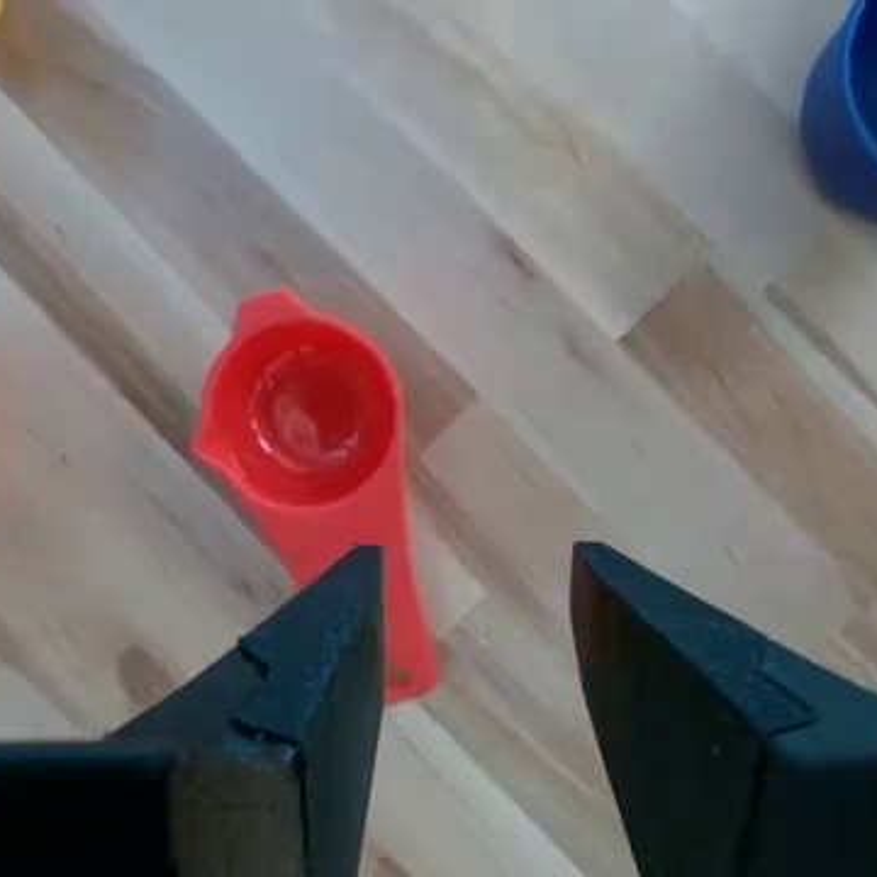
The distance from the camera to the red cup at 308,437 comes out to 26.3 cm.
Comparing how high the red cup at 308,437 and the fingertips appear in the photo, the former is higher.
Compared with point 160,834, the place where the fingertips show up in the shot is higher.
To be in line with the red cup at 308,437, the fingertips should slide 4.6 cm to the left.
